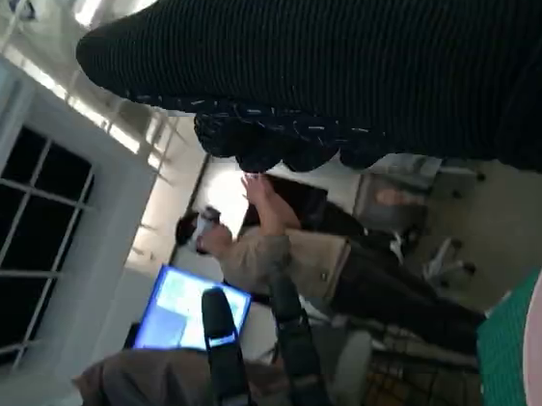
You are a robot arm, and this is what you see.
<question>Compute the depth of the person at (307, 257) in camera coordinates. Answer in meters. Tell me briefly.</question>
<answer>Looks like 1.35 m.</answer>
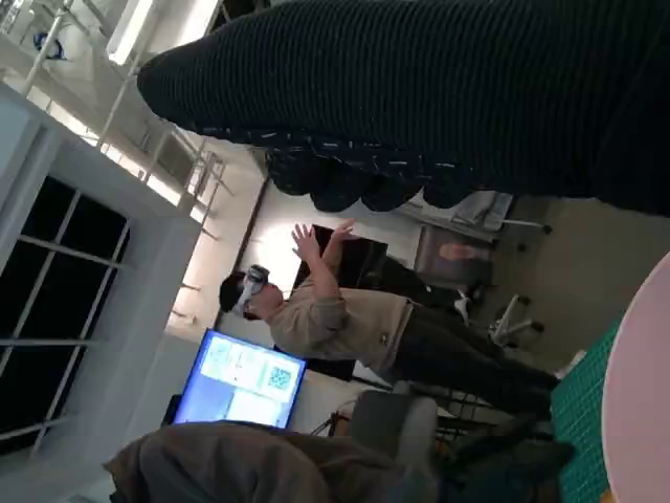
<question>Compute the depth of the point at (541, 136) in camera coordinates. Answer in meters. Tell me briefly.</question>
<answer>Looks like 0.07 m.</answer>
